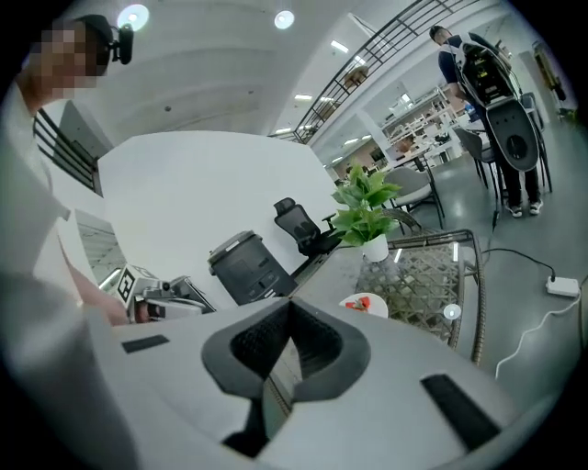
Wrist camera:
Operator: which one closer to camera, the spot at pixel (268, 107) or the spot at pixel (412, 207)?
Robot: the spot at pixel (412, 207)
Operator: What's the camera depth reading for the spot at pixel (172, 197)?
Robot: 1.45 m
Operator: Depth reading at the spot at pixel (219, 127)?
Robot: 4.06 m
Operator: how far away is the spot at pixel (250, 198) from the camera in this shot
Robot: 2.03 m
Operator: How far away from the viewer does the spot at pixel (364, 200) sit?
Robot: 0.36 m
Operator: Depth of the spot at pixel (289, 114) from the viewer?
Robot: 4.46 m
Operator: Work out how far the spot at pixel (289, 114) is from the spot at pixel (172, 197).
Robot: 5.33 m
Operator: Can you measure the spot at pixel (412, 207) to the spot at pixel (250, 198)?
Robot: 2.54 m
